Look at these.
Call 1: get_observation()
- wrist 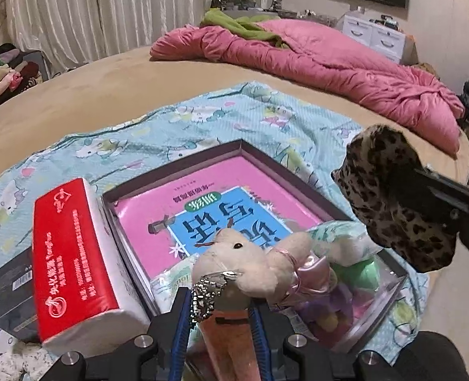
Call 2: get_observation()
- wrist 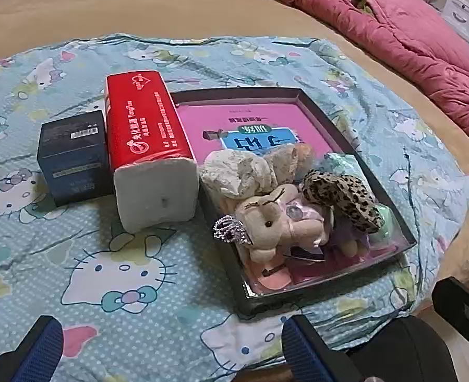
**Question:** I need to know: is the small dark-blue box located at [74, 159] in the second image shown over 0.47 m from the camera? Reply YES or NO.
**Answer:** NO.

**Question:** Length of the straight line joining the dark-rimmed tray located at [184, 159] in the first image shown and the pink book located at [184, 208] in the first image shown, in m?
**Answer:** Approx. 0.076 m.

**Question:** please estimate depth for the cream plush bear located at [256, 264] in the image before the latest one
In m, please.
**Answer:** Approx. 0.109 m.

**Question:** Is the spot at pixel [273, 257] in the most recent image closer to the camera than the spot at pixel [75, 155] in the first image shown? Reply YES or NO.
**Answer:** YES.

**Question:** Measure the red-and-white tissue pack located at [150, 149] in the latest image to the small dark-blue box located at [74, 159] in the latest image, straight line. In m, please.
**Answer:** Approx. 0.092 m.

